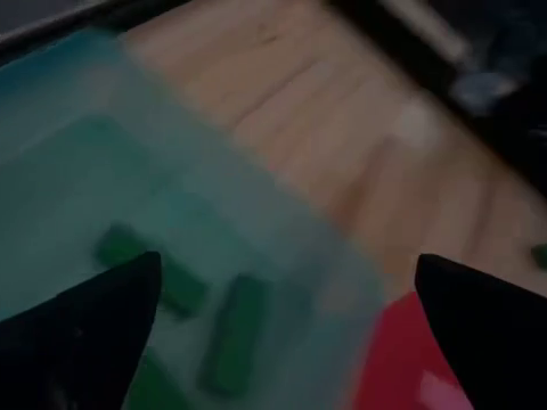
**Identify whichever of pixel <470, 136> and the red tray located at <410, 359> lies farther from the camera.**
Pixel <470, 136>

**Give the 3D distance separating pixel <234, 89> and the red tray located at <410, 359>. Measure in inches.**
11.2 in

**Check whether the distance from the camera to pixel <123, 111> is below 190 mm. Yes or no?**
No

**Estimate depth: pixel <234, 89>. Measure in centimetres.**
35.7 cm

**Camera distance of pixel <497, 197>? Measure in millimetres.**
450 mm

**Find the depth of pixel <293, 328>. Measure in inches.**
10.7 in

